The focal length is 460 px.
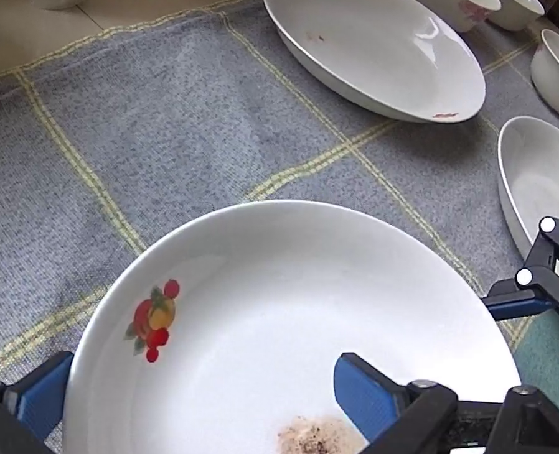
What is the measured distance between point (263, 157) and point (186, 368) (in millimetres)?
124

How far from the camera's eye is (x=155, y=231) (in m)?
0.206

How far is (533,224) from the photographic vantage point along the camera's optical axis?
30.2 centimetres

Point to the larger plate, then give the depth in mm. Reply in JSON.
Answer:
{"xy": [370, 41], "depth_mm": 350}

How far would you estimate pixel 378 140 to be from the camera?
11.55 inches

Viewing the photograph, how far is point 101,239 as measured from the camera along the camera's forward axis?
7.67 inches

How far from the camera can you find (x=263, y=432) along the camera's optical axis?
0.507 feet

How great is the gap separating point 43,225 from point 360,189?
0.559ft

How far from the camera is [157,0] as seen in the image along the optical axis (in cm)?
30.9

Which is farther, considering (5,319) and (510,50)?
(510,50)

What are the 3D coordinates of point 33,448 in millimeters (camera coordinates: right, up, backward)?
(-42, -39, -66)

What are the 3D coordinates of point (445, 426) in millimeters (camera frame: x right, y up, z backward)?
(35, -40, -85)

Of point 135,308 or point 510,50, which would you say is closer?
point 135,308

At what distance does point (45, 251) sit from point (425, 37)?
0.339 m

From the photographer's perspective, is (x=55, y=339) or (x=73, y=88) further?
(x=73, y=88)

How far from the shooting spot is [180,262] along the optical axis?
0.525 feet

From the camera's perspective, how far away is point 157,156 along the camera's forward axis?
0.228 metres

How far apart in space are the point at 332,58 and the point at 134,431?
276 mm

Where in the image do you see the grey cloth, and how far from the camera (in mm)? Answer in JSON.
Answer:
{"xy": [27, 178], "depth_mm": 199}

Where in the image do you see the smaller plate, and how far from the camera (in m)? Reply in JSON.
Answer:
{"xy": [556, 178], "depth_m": 0.343}
